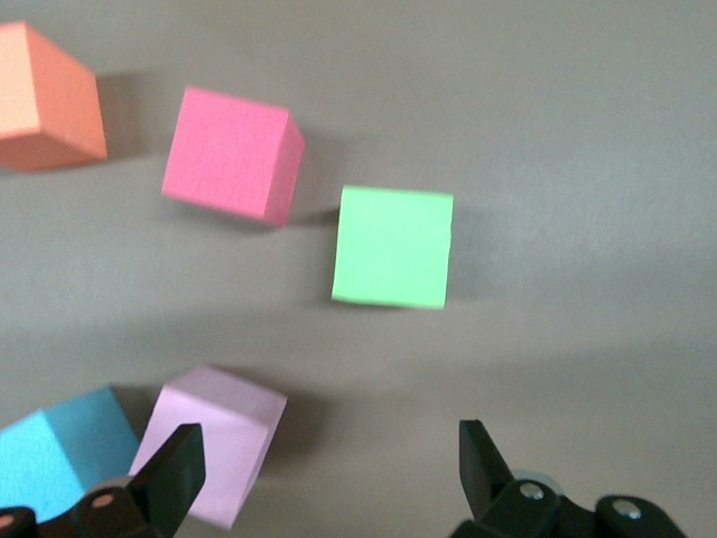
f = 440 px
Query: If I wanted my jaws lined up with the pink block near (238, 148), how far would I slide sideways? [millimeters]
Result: Probably 56mm left.
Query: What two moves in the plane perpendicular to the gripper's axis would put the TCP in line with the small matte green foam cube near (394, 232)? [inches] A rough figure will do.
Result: Aligning the claw with the small matte green foam cube near (394, 232) in the end effector's frame takes 1in right and 3in up.
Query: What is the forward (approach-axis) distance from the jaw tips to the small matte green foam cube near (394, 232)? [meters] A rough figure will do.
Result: The small matte green foam cube near (394, 232) is 0.08m ahead.
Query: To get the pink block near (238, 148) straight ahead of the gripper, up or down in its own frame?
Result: In the end effector's frame, pointing straight at the pink block near (238, 148) requires the gripper to move up.
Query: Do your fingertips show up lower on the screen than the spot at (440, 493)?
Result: No.
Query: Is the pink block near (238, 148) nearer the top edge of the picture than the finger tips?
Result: Yes.
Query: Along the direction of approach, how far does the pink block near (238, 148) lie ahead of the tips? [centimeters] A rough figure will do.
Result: Still 9cm.
